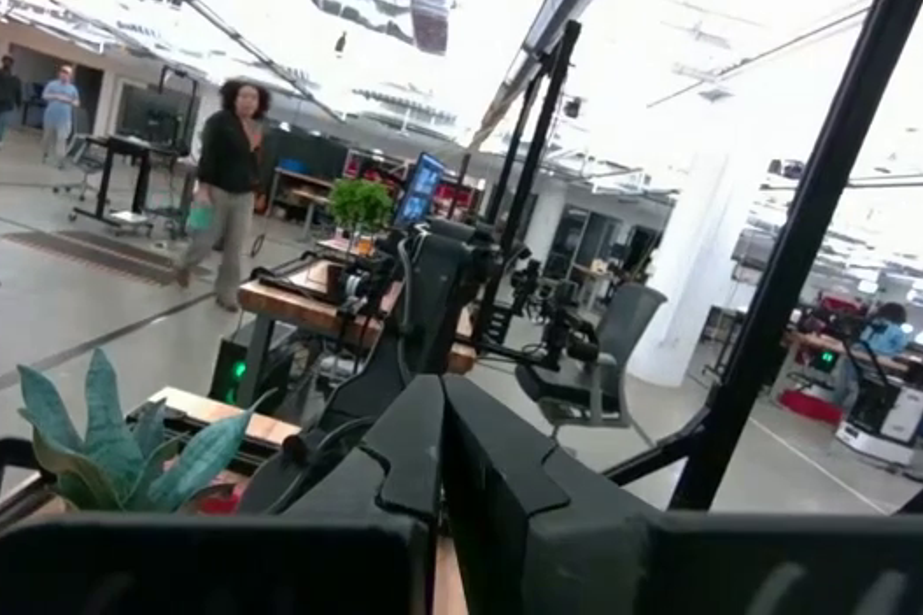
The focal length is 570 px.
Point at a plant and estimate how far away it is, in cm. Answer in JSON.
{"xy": [123, 482], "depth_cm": 42.2}
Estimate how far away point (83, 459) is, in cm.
37.3
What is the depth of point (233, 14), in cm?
525.2
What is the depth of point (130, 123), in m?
5.432
